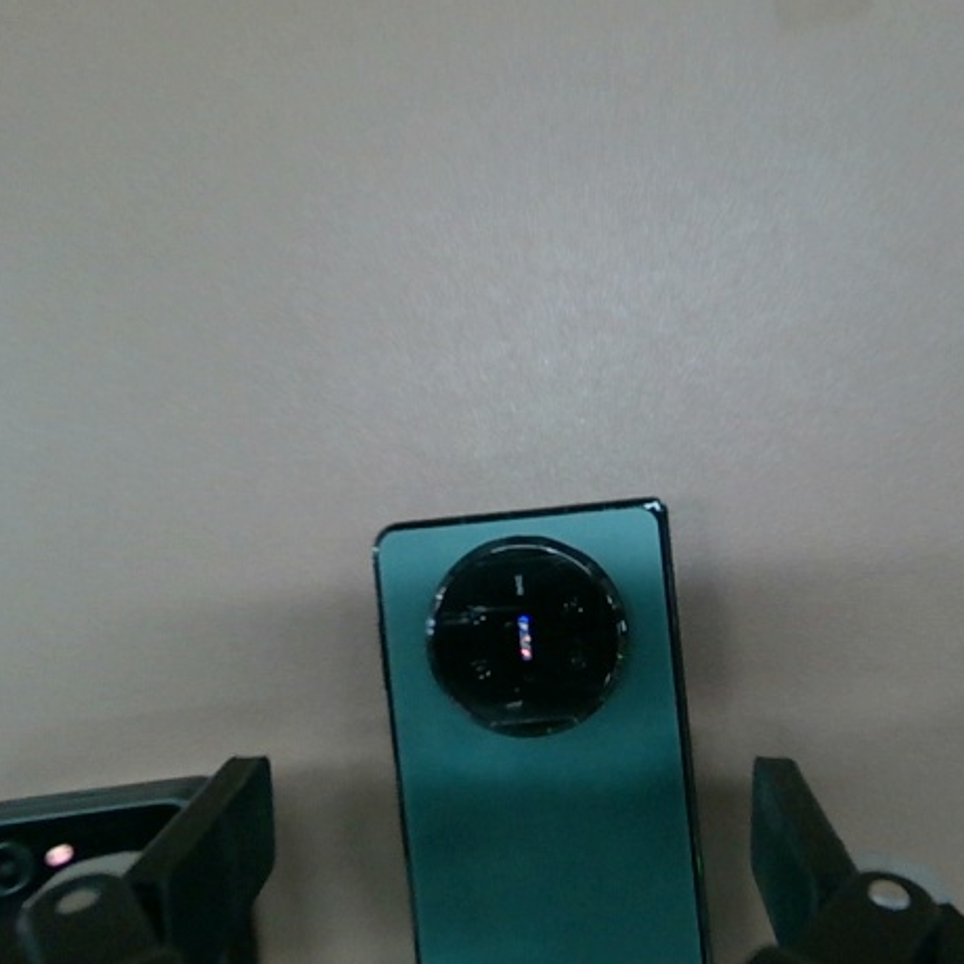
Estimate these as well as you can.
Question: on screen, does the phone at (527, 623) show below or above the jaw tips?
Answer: Above.

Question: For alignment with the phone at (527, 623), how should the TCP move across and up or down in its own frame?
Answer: Right: 0.003m, up: 0.030m.

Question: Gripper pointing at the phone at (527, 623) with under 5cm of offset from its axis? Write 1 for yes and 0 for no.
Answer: 1

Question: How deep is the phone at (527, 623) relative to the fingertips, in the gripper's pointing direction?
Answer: 0.006m.

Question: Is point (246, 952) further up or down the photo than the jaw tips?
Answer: Down.

